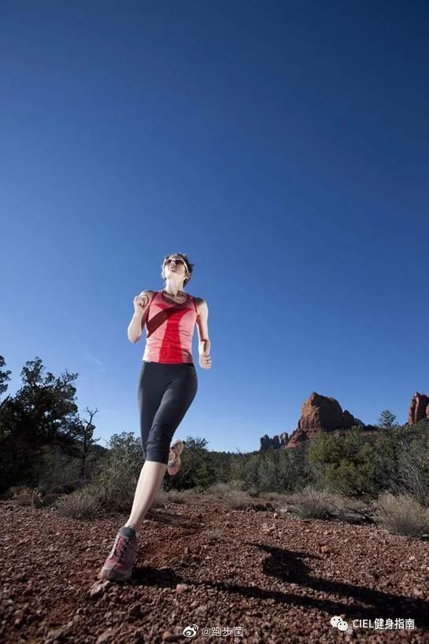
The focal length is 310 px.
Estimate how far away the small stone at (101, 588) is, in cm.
184.8
